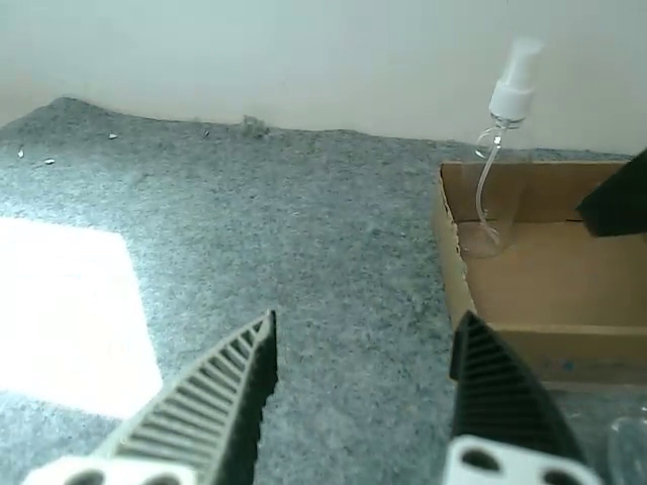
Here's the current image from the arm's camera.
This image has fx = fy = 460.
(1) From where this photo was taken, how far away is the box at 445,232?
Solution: 36.9 centimetres
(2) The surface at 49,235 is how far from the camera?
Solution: 44.6 centimetres
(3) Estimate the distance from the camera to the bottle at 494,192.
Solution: 37.7 centimetres
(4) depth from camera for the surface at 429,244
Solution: 41.7 centimetres
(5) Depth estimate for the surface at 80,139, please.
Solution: 58.5 centimetres
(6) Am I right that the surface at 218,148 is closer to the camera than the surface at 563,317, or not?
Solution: no
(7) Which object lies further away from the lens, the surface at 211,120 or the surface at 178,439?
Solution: the surface at 211,120
